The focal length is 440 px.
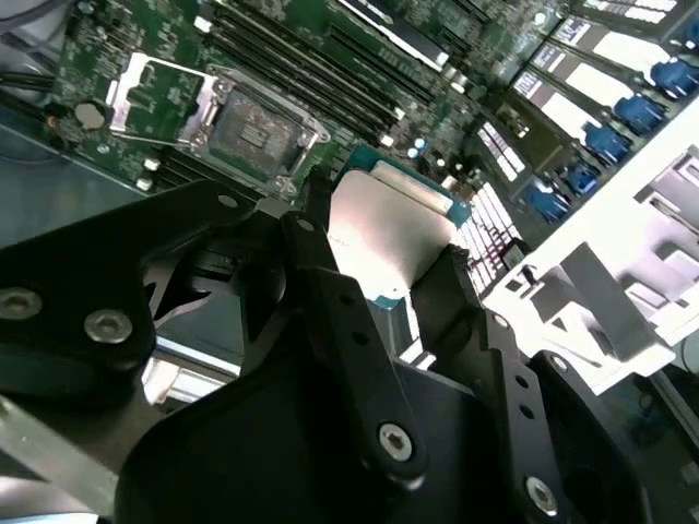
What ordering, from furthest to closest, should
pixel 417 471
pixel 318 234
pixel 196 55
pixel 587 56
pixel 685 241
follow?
pixel 685 241, pixel 196 55, pixel 587 56, pixel 318 234, pixel 417 471

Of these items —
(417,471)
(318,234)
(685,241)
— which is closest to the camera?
(417,471)

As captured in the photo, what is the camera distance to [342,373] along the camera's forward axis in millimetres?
70

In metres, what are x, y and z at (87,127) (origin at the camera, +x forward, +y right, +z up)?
(0.330, -0.200, 0.102)

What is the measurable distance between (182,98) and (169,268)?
0.915 ft

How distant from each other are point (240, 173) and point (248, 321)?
0.28m

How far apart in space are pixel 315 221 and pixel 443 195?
1.86 inches

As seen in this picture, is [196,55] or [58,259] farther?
[196,55]

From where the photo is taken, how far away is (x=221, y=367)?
0.912 ft

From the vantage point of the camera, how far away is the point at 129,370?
6.1 cm

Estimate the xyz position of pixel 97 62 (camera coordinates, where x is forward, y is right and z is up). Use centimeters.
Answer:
(30.8, -18.0, 14.2)

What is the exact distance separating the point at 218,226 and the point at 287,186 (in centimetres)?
27.6

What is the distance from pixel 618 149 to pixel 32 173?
38.0cm

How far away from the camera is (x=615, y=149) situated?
0.22 metres

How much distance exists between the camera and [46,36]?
309 mm

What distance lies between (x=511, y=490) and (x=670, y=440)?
2562 millimetres

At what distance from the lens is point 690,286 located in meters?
0.46

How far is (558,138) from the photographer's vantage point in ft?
0.79

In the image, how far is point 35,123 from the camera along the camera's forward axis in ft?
1.13

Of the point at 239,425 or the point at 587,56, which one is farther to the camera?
the point at 587,56

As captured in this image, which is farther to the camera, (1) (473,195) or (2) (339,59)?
(1) (473,195)

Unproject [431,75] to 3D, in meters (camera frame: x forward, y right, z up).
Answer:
(0.316, 0.062, 0.135)

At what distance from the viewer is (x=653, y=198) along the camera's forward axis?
14.59 inches
